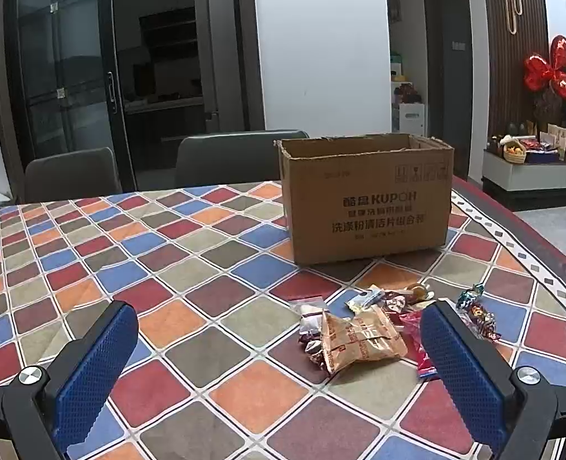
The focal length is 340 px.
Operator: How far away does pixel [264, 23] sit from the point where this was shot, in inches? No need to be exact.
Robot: 50 in
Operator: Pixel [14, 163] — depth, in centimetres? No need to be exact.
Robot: 153 cm
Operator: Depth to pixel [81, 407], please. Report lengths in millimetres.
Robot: 68 mm
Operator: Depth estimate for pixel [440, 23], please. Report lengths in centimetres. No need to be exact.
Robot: 268 cm
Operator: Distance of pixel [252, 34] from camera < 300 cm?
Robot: yes
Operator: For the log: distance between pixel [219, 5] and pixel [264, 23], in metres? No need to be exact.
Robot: 0.31 m
